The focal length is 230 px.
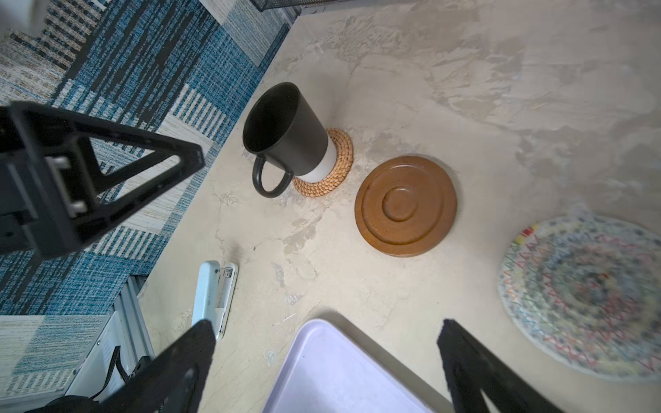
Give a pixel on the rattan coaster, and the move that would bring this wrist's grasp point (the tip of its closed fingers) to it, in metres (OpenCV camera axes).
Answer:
(335, 173), offset (0.014, -0.089, 0.231)

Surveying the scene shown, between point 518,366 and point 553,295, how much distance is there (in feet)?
0.189

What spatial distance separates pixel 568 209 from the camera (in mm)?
193

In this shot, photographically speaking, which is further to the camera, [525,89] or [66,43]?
[66,43]

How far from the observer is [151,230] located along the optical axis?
0.559 meters

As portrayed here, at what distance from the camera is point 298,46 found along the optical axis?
50.2 centimetres

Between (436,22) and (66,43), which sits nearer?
(436,22)

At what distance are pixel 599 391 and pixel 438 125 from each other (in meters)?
0.243

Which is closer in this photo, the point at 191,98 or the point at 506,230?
the point at 506,230

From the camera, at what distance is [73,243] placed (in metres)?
0.113

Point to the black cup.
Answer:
[282, 131]

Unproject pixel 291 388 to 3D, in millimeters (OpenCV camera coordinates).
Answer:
(-39, 195, 262)

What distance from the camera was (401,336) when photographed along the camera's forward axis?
0.226 meters

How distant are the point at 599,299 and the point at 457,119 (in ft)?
0.620

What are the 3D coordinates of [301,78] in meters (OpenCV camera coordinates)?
(-0.049, -0.229, 0.456)

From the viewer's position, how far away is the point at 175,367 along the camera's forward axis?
0.236ft

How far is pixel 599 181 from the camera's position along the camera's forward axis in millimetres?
189

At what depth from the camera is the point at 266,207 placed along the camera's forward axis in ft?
1.272

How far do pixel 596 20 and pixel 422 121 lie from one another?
0.172 meters
